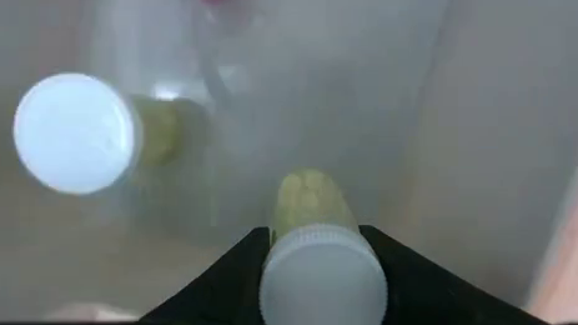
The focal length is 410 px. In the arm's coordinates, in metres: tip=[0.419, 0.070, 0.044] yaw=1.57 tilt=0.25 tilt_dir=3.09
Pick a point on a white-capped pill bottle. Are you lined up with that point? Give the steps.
White-capped pill bottle: pixel (322, 290)
Spot straight below the gripper: (318, 246)
Error right in the picture ≈ -0.002 m
Error up in the picture ≈ -0.001 m
Picture right, in the arm's axes = (cos(yaw), sin(yaw)) = (cos(1.57), sin(1.57)) = (0.001, 1.000)
Picture up, in the arm's axes = (-sin(yaw), cos(yaw)) = (-1.000, 0.001)
Move = error right × picture right + error up × picture up = -0.002 × (0.001, 1.000) + (-0.001) × (-1.000, 0.001) = (0.001, -0.002) m
Goal = tip + move = (0.419, 0.070) + (0.001, -0.002) = (0.420, 0.068) m
Distance to move = √(0.001² + (-0.002)²) = 0.002 m
Lined up (within 0.02 m)? 0.002 < 0.02, so yes
